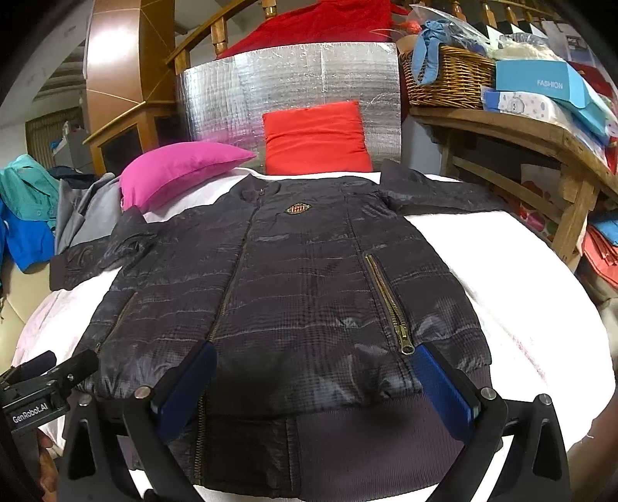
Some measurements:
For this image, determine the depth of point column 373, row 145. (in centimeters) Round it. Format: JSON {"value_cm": 93}
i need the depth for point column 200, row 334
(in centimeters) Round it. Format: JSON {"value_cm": 23}
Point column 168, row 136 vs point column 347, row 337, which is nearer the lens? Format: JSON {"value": "point column 347, row 337"}
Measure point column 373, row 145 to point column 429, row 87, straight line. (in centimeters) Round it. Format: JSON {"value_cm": 42}
